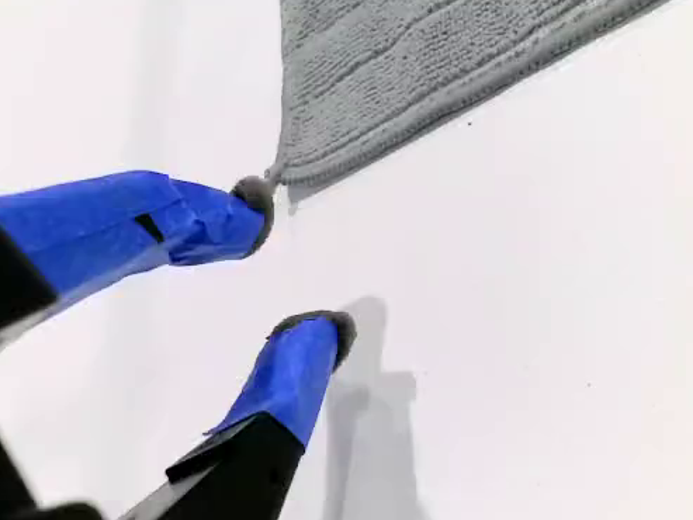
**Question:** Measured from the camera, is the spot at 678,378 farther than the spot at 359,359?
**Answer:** No.

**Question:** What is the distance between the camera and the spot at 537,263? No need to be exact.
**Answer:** Approximately 121 millimetres.

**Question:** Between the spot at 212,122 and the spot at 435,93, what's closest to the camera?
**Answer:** The spot at 435,93.

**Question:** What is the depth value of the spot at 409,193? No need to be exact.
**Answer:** Approximately 150 millimetres.

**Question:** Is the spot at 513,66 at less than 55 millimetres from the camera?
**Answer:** No.

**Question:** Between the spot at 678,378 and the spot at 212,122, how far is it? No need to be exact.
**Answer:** Approximately 179 millimetres.

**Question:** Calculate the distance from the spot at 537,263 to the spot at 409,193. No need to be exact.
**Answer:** Approximately 40 millimetres.

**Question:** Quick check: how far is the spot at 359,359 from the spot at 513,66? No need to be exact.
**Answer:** Approximately 74 millimetres.

